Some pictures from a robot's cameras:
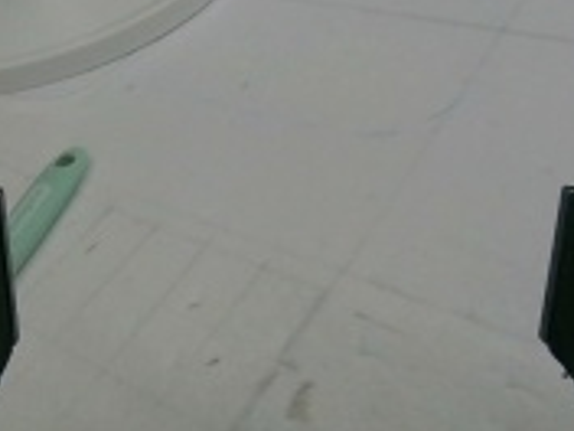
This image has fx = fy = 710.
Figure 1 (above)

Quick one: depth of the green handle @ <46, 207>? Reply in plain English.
The green handle @ <46, 207> sits 0.224 m from the camera.
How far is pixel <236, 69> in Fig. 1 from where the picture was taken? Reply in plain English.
The distance from the camera to pixel <236, 69> in Fig. 1 is 0.272 m.
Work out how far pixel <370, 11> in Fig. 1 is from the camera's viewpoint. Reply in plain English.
Pixel <370, 11> in Fig. 1 appears at a camera distance of 0.289 m.
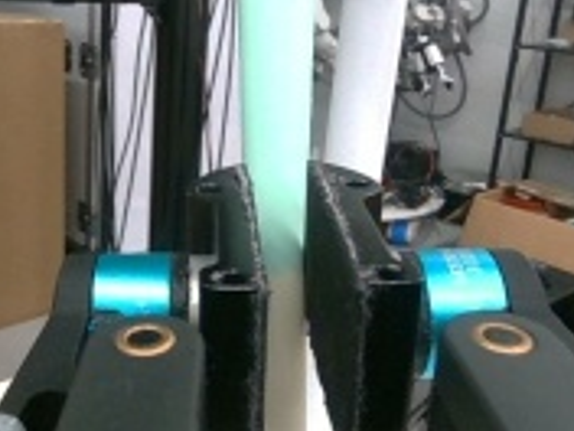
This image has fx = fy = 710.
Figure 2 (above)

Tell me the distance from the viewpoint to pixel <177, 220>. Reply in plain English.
The camera sees pixel <177, 220> at a depth of 1.494 m.
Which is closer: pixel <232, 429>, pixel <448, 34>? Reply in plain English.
In the comparison between pixel <232, 429> and pixel <448, 34>, the closer to the camera is pixel <232, 429>.
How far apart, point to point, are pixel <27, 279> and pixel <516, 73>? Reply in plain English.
The segment joining pixel <27, 279> and pixel <516, 73> has a length of 2.285 m.
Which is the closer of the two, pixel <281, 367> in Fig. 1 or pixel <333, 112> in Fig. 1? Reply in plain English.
Of pixel <281, 367> in Fig. 1 and pixel <333, 112> in Fig. 1, nearest the camera position is pixel <281, 367> in Fig. 1.
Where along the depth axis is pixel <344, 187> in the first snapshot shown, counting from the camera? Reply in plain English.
The camera is separated from pixel <344, 187> in the first snapshot shown by 0.219 m.
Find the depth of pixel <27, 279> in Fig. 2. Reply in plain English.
Pixel <27, 279> in Fig. 2 sits 2.114 m from the camera.
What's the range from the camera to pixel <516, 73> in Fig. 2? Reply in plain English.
Along the camera's viewing axis, pixel <516, 73> in Fig. 2 is 3.252 m out.
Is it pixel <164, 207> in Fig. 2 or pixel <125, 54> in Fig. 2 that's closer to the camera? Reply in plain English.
Of pixel <164, 207> in Fig. 2 and pixel <125, 54> in Fig. 2, the lower depth value goes to pixel <164, 207> in Fig. 2.
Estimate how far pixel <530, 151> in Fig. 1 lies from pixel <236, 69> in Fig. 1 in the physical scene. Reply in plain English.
distance from pixel <236, 69> in Fig. 1 to pixel <530, 151> in Fig. 1 is roughly 0.111 m
